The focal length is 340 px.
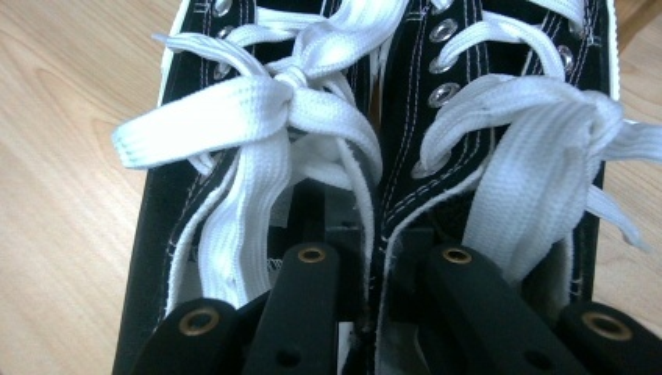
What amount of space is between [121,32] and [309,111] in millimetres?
213

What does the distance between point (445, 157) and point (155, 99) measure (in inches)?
7.53

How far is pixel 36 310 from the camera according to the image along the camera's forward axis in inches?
7.30

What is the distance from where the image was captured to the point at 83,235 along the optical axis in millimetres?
194

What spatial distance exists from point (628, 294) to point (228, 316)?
0.656 feet

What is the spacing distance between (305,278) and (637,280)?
7.50 inches

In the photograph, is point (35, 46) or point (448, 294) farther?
point (35, 46)

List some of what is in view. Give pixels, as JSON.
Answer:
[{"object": "white laces", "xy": [289, 100]}]

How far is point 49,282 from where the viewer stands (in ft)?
0.619

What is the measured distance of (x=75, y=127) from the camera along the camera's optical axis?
0.690 feet

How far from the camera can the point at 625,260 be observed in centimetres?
17.1

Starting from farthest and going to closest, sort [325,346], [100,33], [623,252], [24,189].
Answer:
1. [100,33]
2. [24,189]
3. [623,252]
4. [325,346]

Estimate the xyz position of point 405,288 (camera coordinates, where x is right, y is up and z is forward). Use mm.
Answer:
(18, -24, 81)

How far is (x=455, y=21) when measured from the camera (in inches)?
4.21

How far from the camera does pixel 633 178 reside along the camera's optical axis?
7.07 inches

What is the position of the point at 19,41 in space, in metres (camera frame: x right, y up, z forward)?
(-0.211, 0.099, 0.229)

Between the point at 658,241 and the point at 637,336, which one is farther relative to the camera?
the point at 658,241

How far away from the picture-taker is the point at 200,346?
0.052 metres
